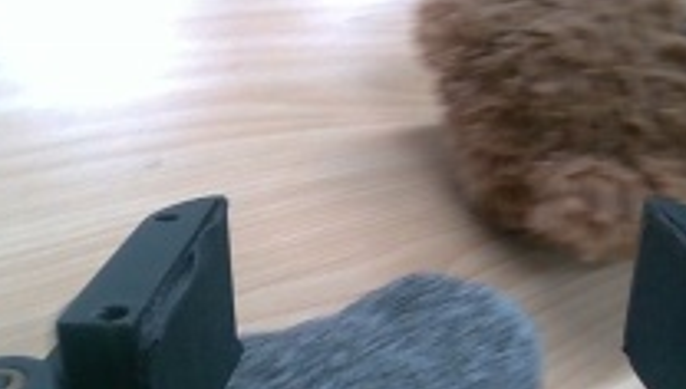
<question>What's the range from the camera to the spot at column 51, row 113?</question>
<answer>28.6 centimeters</answer>
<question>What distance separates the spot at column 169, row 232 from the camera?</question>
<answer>9.6 centimeters</answer>
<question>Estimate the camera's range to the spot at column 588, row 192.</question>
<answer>25.6 centimeters</answer>
